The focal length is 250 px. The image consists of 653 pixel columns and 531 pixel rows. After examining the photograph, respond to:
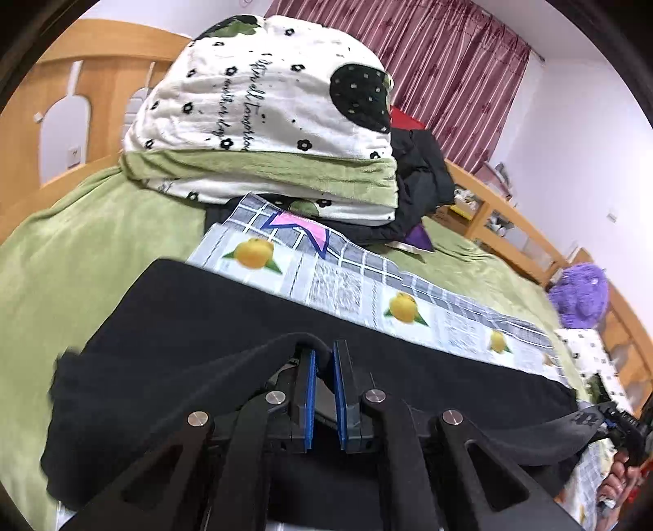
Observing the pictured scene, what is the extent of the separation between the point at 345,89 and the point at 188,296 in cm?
41.8

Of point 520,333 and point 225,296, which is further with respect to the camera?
point 520,333

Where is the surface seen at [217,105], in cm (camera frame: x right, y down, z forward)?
(-19.5, -33.3, 35.3)

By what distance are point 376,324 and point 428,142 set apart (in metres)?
0.580

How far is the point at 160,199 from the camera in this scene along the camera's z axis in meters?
0.405

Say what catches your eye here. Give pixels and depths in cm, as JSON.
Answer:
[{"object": "black jacket", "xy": [420, 176], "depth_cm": 56.1}, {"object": "black pants", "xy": [212, 327], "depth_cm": 24.4}]

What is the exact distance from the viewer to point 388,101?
42.0cm

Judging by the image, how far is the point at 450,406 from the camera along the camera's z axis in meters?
0.268

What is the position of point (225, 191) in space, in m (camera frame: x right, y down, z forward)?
(-0.176, -0.170, 0.416)

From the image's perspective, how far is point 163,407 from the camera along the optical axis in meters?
0.163

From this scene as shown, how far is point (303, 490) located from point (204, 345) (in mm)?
165

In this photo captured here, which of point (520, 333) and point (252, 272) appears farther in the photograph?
point (520, 333)

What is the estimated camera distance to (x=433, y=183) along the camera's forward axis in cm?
56.5

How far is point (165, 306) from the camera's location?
0.235m

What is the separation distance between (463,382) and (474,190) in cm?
78.6

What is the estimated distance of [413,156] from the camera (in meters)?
0.582

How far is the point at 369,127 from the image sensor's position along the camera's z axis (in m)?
0.387

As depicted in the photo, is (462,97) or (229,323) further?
(462,97)
